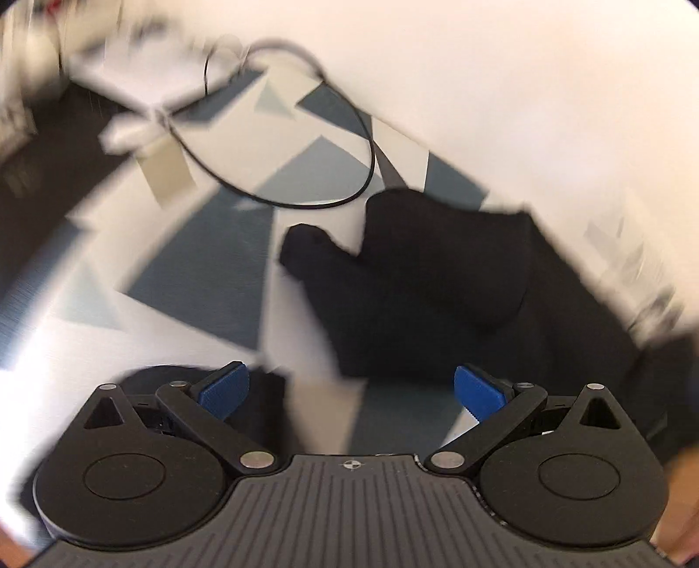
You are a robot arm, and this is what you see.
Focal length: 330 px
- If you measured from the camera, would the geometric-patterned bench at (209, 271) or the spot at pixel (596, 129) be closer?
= geometric-patterned bench at (209, 271)
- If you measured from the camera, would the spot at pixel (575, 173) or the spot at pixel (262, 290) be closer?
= spot at pixel (262, 290)
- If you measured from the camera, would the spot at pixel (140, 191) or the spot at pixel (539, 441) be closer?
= spot at pixel (539, 441)
